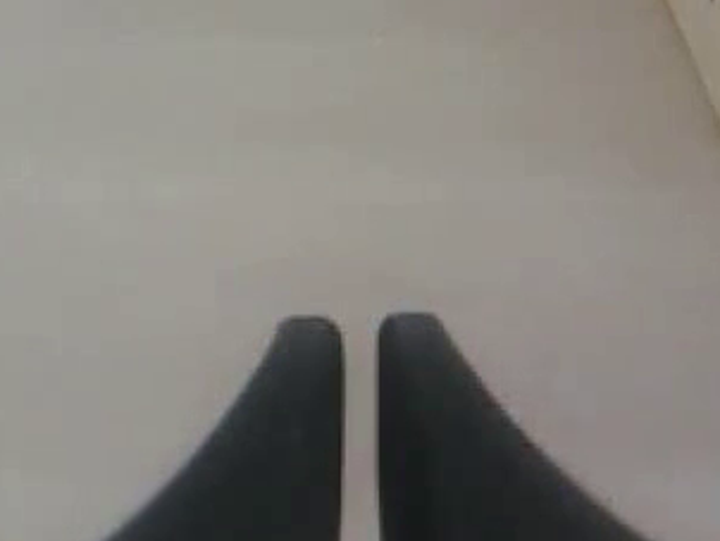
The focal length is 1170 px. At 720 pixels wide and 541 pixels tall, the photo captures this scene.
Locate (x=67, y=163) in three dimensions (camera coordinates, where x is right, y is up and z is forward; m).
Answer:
(-0.125, 0.046, 0.500)

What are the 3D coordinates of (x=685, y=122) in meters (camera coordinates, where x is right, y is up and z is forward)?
(0.139, 0.063, 0.497)

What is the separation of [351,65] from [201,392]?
0.733 feet

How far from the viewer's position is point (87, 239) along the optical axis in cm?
45.6

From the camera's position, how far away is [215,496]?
83mm

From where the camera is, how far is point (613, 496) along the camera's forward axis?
342 millimetres

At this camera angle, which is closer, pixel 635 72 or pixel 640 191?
pixel 640 191

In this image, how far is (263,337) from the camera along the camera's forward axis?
40.4cm

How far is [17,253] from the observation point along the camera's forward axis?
1.476ft

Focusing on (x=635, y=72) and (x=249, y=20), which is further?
(x=249, y=20)

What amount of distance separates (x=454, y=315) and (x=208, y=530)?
13.05 inches

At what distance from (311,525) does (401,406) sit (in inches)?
0.78

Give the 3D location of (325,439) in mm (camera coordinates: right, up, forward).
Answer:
(-3, -13, 94)

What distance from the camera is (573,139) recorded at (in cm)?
49.0

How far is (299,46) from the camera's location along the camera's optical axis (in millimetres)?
575

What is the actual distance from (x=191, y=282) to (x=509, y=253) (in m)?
0.116

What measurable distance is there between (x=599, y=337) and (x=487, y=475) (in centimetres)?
31.6

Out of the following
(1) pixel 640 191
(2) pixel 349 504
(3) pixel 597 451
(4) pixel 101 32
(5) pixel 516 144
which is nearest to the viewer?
(2) pixel 349 504

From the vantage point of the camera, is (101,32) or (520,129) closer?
(520,129)

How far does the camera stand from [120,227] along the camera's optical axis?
46.0 cm

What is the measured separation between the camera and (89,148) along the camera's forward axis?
508 millimetres

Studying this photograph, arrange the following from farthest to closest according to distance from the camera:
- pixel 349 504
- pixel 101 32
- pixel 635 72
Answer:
pixel 101 32 → pixel 635 72 → pixel 349 504

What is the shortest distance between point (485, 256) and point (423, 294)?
31 millimetres
